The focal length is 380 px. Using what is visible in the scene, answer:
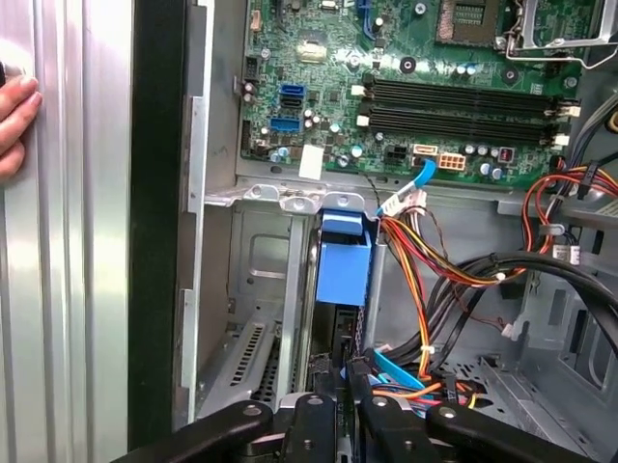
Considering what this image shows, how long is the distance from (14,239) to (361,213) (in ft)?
1.108

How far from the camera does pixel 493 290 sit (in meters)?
0.327

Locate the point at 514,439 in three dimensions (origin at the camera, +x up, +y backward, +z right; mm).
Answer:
(-51, -94, 51)

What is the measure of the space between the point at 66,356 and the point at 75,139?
202 millimetres

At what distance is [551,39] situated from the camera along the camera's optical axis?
0.909ft

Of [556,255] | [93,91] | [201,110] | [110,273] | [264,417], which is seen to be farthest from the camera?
[110,273]

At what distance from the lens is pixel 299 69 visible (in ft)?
0.952

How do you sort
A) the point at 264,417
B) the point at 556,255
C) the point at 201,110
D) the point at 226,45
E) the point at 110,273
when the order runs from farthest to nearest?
the point at 110,273
the point at 556,255
the point at 226,45
the point at 201,110
the point at 264,417

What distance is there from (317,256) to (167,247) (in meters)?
0.063

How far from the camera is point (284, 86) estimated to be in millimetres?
287

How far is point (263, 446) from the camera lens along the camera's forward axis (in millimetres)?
101

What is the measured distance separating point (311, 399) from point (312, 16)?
0.273m

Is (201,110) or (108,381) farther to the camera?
(108,381)

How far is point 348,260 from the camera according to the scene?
0.166 m

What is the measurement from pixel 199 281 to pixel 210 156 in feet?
0.360

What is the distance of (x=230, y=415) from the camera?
10.5cm

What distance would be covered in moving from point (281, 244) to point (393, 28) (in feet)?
0.623

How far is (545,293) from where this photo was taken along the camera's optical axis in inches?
10.47

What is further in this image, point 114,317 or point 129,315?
point 114,317

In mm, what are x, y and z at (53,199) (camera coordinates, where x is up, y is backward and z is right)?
(32, -331, -224)

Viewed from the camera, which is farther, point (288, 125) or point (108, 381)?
point (108, 381)

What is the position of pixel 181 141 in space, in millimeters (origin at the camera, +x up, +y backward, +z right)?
(36, -146, -49)

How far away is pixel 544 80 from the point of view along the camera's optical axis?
28.3 centimetres
